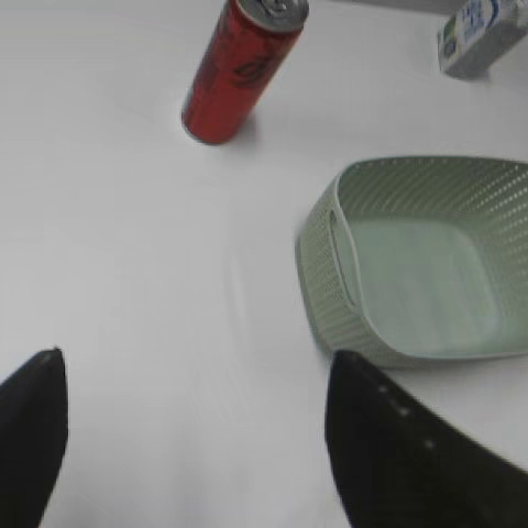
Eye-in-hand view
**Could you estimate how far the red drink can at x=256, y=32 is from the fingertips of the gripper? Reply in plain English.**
The red drink can at x=256, y=32 lies roughly 29.7 centimetres from the fingertips.

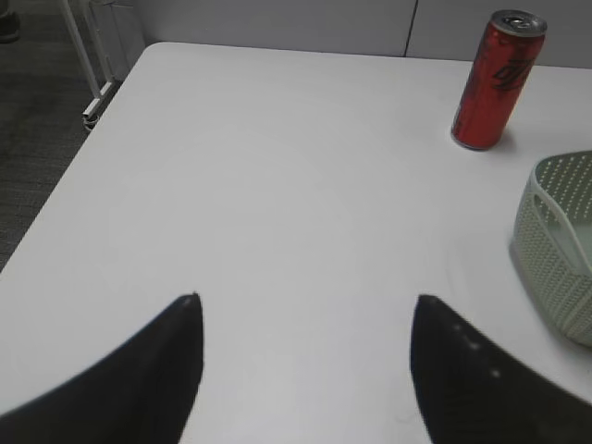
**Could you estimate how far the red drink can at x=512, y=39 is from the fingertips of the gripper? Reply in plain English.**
The red drink can at x=512, y=39 lies roughly 41.9 centimetres from the fingertips.

